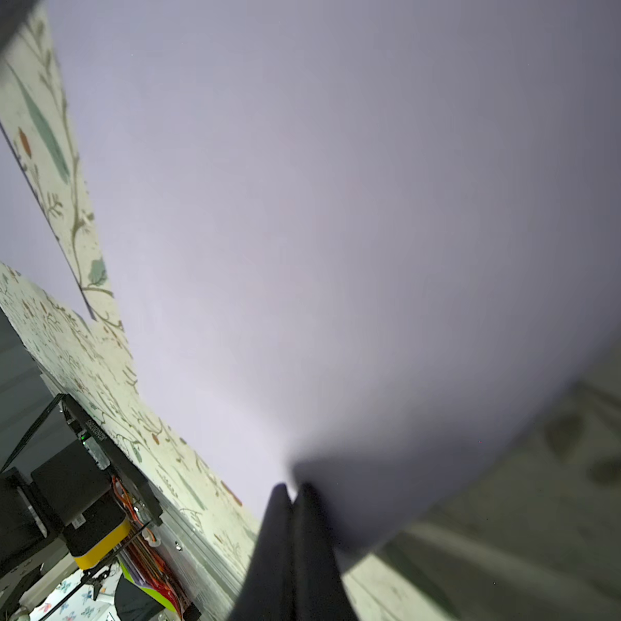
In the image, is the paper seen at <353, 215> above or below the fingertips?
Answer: above
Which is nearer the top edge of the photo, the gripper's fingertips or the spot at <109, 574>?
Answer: the gripper's fingertips
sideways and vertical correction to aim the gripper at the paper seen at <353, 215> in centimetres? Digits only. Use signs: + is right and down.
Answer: +0.7, -7.7
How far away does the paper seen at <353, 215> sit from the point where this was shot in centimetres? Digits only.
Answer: 4.7
